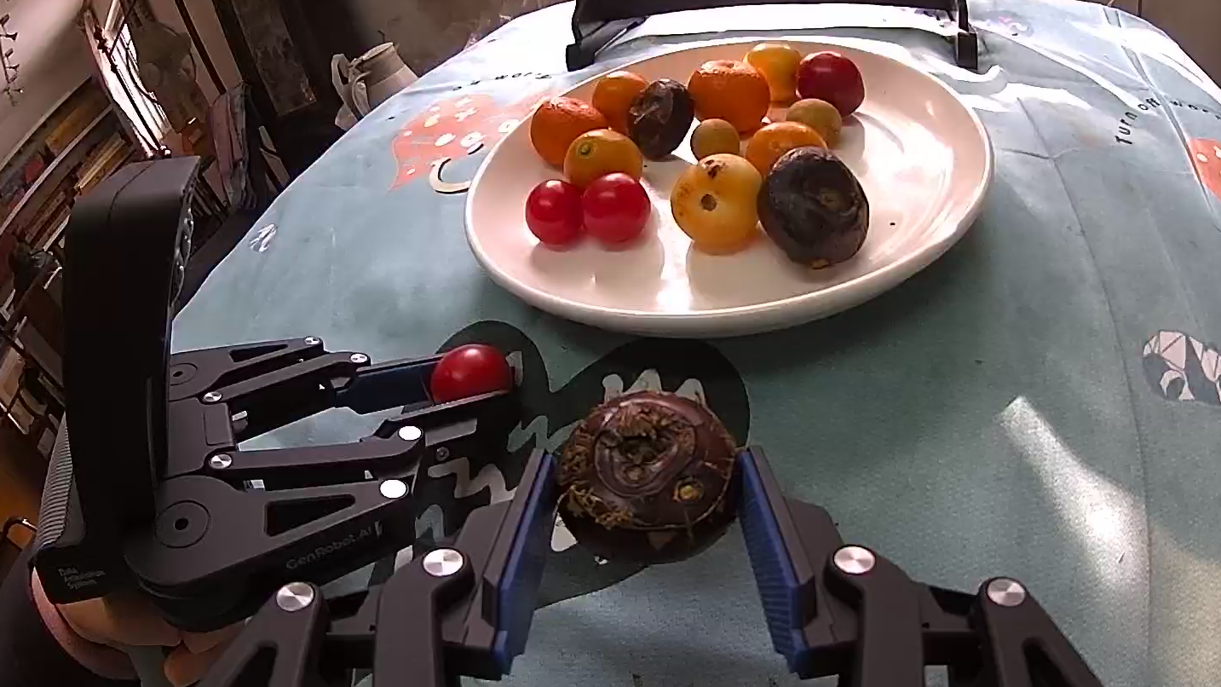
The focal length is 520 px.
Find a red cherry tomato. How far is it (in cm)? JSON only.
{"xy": [617, 205], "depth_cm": 21.5}
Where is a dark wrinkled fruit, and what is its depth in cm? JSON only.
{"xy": [646, 471], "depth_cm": 10.8}
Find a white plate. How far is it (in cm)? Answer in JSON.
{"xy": [920, 152], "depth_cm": 22.4}
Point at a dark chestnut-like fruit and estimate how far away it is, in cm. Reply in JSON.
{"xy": [811, 202], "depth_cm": 17.5}
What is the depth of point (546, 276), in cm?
22.2
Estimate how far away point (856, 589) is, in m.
0.070
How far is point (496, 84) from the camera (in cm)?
44.4
